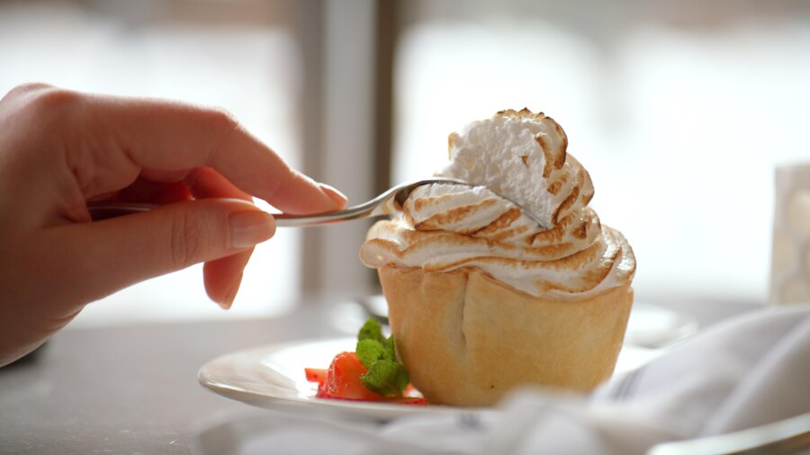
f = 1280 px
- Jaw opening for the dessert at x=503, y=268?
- Roughly 0.086 m
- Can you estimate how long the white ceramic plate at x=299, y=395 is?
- Roughly 0.150 m
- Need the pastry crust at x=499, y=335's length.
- Roughly 0.074 m
